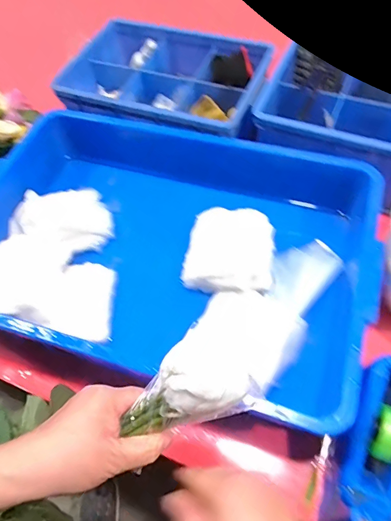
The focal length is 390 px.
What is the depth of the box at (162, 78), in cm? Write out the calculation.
Edges: (72, 59), (258, 93)
Actual span ≈ 36.7 cm
Span in the image = √((258 − 72)² + (93 − 59)²) = 189 px
Distance from the camera = focal length × actual span ÷ span in the image = 390 × 36.7 ÷ 189 = 75.7 cm
